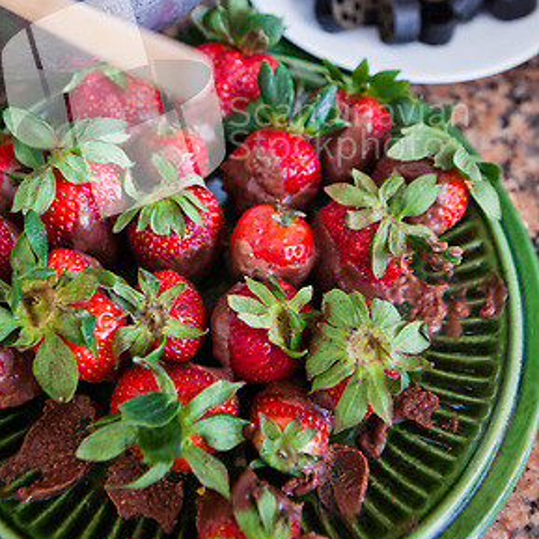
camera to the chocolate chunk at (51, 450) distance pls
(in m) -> 0.40
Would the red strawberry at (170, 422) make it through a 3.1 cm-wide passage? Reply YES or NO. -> NO
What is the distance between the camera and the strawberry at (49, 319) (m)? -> 0.39
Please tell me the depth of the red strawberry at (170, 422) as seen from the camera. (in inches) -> 14
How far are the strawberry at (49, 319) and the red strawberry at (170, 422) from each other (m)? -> 0.05
